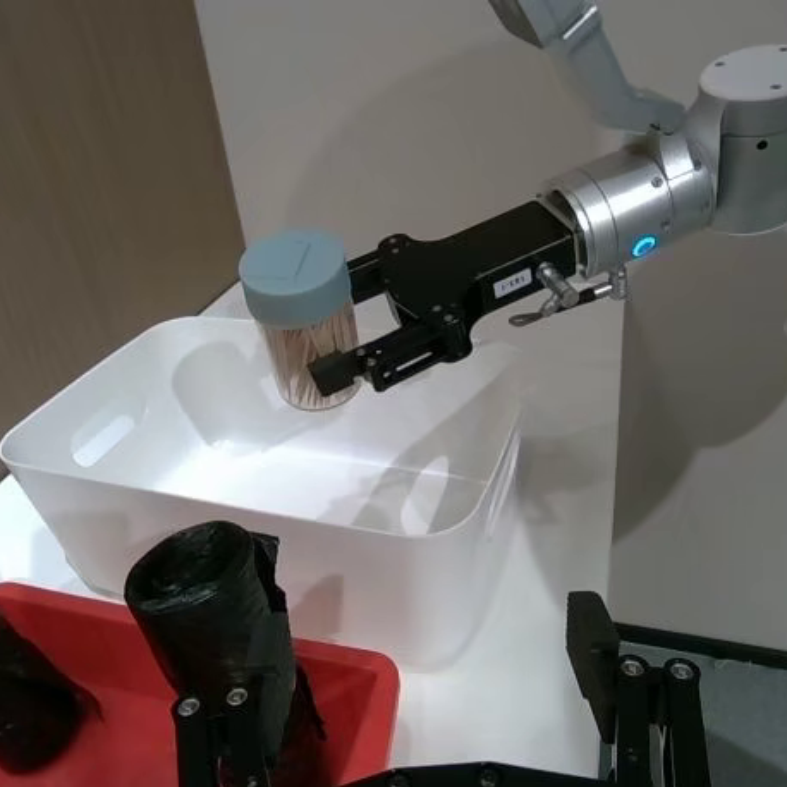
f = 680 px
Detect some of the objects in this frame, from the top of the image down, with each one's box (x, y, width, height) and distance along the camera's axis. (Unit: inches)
- white plastic bin: [0, 318, 519, 349], 19.8 in
- black plastic bag roll: [125, 522, 171, 241], 9.0 in

